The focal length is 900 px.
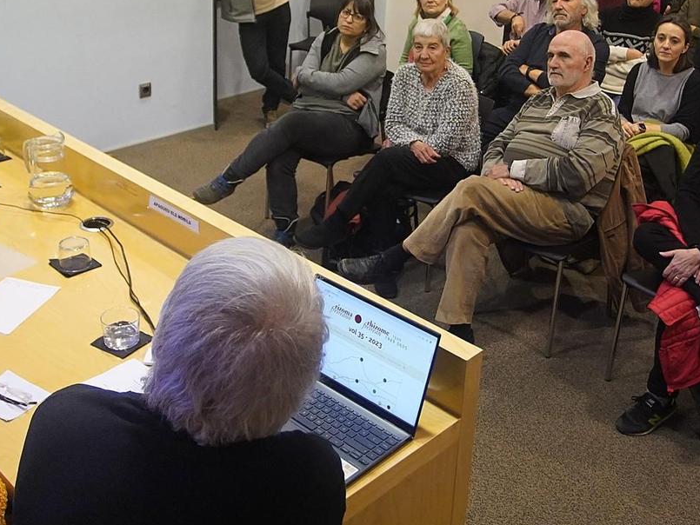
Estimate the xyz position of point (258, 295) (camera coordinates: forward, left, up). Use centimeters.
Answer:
(115, 11, -4)

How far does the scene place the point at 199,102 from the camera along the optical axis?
211 inches

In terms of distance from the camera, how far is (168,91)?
17.0 ft

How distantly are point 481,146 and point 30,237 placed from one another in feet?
6.15

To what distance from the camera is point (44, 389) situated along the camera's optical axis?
5.83 ft

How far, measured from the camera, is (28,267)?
7.27ft

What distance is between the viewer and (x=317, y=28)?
6.05m

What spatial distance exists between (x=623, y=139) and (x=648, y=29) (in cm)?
222

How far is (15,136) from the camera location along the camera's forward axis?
113 inches

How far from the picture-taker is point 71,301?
2.08 meters

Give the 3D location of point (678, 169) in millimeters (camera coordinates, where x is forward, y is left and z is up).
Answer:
(3353, -1238, 352)

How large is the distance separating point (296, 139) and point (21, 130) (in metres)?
1.27

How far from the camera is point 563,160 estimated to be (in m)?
3.03

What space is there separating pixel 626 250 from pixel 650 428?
1.96 feet

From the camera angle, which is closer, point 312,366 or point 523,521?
point 312,366

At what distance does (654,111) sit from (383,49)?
1.20 m

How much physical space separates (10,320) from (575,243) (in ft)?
6.28

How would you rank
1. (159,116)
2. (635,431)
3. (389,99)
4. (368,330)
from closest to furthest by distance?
(368,330) → (635,431) → (389,99) → (159,116)

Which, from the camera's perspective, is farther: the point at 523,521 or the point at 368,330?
the point at 523,521

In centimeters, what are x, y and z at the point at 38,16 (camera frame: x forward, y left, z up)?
(439, 154, 122)

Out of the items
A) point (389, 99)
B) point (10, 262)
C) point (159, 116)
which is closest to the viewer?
point (10, 262)

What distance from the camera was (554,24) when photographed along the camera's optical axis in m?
4.17

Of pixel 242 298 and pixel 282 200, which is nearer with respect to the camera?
pixel 242 298
